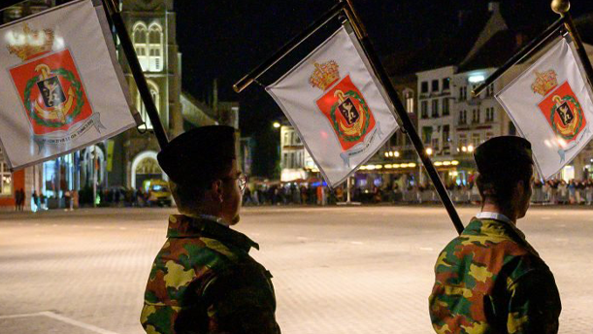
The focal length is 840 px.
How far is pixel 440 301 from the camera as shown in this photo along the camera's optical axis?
3.26 m

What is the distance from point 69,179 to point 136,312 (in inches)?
2348

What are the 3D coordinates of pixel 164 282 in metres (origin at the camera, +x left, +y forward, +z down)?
(0.45, 2.89, 0.40)

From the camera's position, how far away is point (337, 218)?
116 ft

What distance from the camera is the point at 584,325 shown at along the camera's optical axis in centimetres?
900

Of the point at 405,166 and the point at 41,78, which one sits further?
the point at 405,166

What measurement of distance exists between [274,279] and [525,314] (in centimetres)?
1091

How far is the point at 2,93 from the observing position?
16.1ft

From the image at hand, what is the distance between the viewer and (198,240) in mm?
2870

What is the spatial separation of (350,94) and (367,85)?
13 cm

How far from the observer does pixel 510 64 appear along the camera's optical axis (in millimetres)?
5602

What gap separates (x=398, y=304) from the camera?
10.9 metres

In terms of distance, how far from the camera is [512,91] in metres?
6.03

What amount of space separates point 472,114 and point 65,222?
44640 mm

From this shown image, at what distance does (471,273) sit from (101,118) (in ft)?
8.79

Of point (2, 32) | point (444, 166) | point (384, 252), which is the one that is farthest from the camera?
point (444, 166)

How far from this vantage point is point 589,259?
51.4 ft

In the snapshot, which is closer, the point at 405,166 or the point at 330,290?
the point at 330,290

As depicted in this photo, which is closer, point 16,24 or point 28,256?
point 16,24

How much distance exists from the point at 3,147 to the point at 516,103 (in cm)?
349

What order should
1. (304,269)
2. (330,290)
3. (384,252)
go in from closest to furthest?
(330,290) < (304,269) < (384,252)

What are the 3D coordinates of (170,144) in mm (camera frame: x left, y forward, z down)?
(470, 3155, -85)

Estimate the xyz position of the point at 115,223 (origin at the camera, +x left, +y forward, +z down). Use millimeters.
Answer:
(7184, 33530, 2255)
